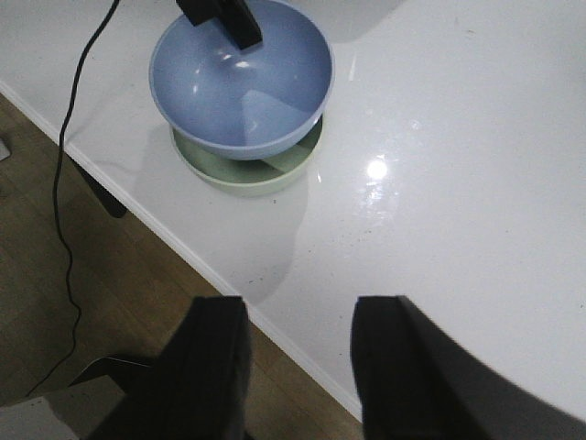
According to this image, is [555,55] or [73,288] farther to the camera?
[73,288]

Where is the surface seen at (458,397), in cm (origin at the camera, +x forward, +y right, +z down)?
(7.1, 2.6, 2.9)

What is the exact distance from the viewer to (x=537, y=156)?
1.447 ft

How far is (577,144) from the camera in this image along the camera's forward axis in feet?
1.467

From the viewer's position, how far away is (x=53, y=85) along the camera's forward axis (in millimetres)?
483

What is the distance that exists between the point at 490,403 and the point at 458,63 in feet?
1.612

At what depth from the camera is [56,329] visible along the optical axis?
1.081 m

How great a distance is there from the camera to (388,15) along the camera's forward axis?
0.531 m

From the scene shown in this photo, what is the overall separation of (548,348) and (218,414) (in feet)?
1.213

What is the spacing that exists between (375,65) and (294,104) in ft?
0.461

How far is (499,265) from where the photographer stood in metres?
0.391

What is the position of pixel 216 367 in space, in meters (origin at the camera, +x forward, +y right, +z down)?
(0.082, -0.013, 0.028)

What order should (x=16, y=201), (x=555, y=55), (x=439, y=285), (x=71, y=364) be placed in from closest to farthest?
1. (x=439, y=285)
2. (x=555, y=55)
3. (x=71, y=364)
4. (x=16, y=201)

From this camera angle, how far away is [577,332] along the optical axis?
366mm

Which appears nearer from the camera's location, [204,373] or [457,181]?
[204,373]

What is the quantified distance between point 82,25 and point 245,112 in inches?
10.06

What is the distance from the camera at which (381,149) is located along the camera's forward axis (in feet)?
1.458

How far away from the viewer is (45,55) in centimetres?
50.2

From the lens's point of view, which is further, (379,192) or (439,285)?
(379,192)

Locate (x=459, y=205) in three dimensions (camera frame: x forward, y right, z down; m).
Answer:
(0.417, 0.156, -0.003)

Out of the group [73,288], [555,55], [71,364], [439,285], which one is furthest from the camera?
[73,288]

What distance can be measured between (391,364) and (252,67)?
36.7 centimetres

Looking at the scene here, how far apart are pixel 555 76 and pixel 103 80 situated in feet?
1.584
